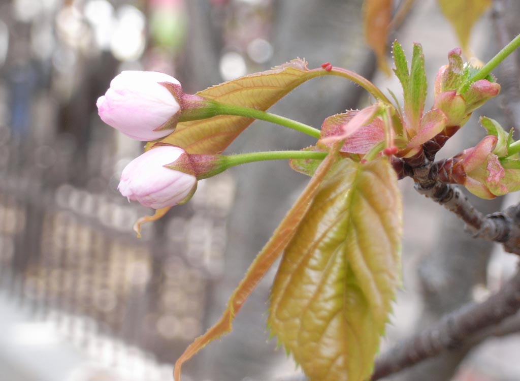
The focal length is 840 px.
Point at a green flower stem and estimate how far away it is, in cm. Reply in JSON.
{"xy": [253, 157], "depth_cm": 14.4}
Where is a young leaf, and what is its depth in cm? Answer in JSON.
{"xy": [238, 96], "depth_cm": 15.0}
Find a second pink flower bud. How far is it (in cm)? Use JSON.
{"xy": [157, 179], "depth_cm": 14.2}
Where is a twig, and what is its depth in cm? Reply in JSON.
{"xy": [475, 217], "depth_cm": 15.7}
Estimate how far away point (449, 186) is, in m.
0.15
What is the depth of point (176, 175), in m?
0.14
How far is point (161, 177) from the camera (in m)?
0.14
